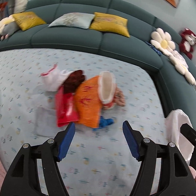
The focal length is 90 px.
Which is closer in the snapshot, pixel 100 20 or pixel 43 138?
pixel 43 138

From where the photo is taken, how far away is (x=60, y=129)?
0.20m

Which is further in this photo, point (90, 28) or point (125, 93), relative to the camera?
point (90, 28)

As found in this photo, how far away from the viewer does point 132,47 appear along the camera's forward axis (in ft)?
2.40

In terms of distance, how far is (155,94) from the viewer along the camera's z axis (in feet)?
1.18

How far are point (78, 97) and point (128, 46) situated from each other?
757mm

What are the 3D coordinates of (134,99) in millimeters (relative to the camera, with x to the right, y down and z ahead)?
(128, 4, 313)

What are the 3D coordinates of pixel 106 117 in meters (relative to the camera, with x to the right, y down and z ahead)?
(0.024, 0.053, 0.256)

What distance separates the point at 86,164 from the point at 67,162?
4.3 centimetres

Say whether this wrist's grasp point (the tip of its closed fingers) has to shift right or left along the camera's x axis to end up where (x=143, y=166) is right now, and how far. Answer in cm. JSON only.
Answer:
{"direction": "right", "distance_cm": 3.1}

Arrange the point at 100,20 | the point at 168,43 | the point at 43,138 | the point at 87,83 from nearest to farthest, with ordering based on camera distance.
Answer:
the point at 43,138 < the point at 87,83 < the point at 100,20 < the point at 168,43

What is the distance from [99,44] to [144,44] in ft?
1.82

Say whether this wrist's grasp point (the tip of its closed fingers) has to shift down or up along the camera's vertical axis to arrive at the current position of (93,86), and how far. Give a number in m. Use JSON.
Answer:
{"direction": "up", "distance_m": 0.063}

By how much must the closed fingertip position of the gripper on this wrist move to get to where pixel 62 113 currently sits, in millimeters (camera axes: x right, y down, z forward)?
(-80, 1, 65)

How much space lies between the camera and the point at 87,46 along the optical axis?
0.70m

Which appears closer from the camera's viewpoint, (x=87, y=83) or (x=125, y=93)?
(x=87, y=83)

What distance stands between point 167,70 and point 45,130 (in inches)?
41.72

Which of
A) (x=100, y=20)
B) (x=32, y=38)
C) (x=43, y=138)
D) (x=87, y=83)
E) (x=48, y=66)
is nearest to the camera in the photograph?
(x=43, y=138)

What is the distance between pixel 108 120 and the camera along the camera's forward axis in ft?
0.75

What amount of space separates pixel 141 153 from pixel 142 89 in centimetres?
33.8

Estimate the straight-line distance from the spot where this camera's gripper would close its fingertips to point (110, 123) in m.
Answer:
0.11

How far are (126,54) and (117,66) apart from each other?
0.46 meters

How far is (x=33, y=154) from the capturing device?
0.06 meters

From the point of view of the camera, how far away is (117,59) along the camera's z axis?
2.595 ft

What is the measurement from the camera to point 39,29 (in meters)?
0.65

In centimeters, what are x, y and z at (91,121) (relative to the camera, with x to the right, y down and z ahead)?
(-1.3, 5.1, 19.8)

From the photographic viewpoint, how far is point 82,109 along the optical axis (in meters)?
0.21
